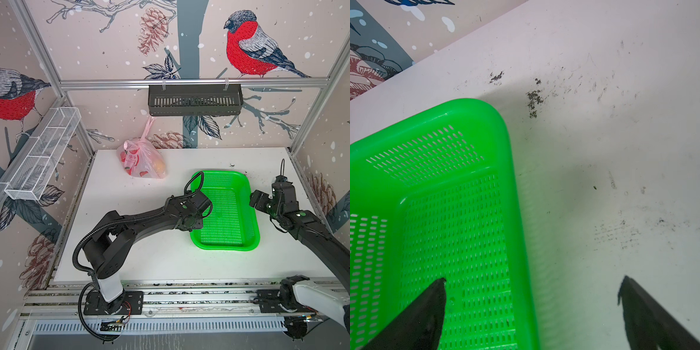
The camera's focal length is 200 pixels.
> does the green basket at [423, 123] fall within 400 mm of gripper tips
yes
